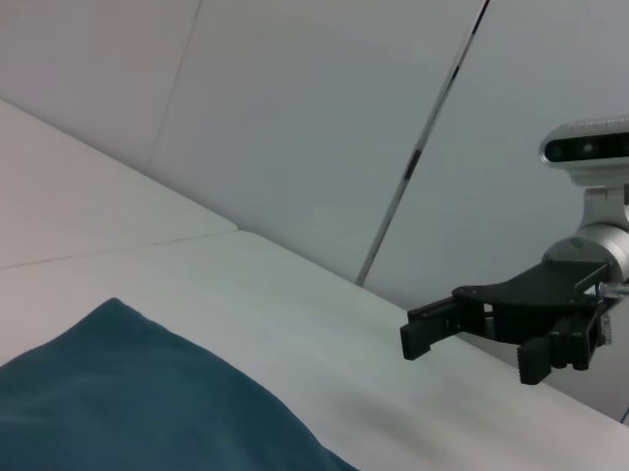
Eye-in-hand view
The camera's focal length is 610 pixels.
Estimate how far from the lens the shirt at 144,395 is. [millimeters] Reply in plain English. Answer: The camera is 398 millimetres from the shirt at 144,395.
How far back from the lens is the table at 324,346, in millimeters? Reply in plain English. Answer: Close to 595 millimetres.
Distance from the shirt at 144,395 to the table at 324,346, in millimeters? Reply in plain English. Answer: roughly 231 millimetres
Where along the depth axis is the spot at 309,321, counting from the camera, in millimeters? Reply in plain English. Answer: The depth is 640 millimetres.
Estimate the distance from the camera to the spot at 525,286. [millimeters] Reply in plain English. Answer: The camera is 403 millimetres from the spot at 525,286.
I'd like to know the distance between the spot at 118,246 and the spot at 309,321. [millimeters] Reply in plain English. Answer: About 213 millimetres apart.
